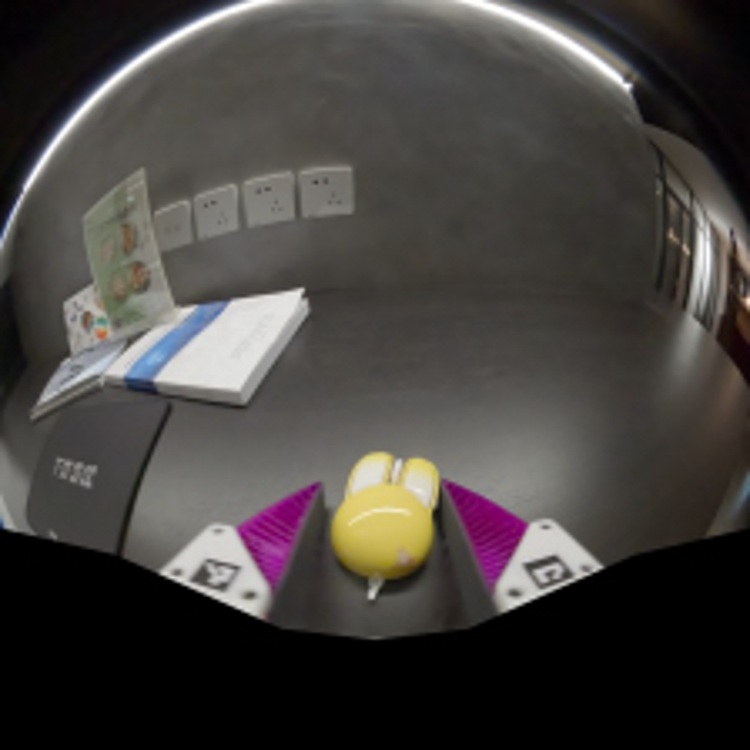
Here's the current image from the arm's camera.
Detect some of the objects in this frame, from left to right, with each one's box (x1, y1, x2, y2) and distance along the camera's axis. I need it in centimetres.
- white book: [104, 288, 308, 405]; 32.3 cm
- white wall socket: [154, 201, 194, 251]; 39.9 cm
- white wall socket: [194, 184, 238, 241]; 40.7 cm
- white wall socket: [244, 171, 295, 228]; 41.4 cm
- white wall socket: [298, 167, 355, 218]; 42.1 cm

